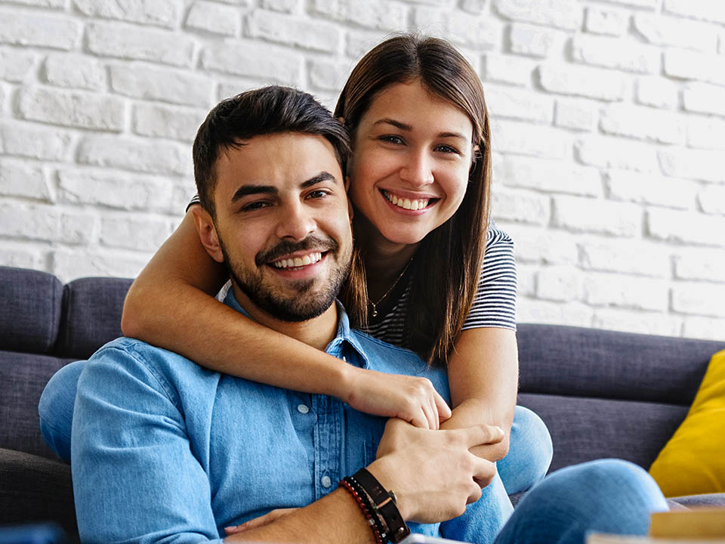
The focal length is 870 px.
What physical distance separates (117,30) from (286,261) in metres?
1.26

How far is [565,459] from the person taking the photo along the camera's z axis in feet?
6.68

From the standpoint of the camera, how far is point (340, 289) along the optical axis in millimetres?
1380

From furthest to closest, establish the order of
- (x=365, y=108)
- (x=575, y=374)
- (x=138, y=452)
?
(x=575, y=374) > (x=365, y=108) > (x=138, y=452)

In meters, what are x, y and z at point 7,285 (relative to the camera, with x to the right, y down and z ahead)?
(-0.77, 0.03, 1.88)

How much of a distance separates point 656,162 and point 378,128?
54.6 inches

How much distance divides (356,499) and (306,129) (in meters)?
0.53

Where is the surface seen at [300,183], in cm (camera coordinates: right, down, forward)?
(-9, -13, 125)

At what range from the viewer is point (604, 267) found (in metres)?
2.52

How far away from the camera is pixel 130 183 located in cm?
221

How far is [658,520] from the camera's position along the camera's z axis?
54cm

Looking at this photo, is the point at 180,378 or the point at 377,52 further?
the point at 377,52

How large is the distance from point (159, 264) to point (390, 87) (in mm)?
493

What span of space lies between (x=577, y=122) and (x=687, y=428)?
937 millimetres

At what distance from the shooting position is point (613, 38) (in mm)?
2568

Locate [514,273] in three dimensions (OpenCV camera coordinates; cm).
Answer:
(28, 0, 161)

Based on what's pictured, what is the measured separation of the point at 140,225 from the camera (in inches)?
87.3

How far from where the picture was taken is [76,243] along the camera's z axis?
219 centimetres

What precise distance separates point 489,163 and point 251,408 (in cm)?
67

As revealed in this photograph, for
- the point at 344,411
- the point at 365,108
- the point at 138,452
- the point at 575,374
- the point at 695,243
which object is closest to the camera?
the point at 138,452

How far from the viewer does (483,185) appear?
1579mm

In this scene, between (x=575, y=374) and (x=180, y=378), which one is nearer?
(x=180, y=378)

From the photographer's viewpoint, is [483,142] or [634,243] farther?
[634,243]
